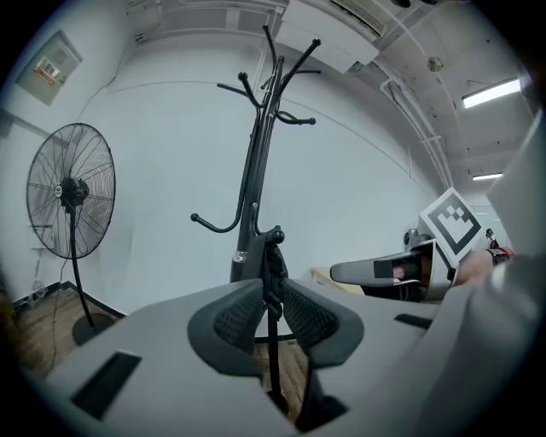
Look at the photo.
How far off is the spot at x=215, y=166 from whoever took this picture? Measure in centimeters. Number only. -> 80.4
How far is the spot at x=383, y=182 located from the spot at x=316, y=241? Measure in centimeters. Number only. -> 134.7
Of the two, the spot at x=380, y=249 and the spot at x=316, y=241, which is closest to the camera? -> spot at x=316, y=241
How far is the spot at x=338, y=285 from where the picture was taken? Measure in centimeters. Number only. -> 69.4
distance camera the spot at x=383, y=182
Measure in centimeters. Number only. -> 139.5
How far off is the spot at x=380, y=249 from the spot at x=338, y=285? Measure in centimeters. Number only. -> 118.8
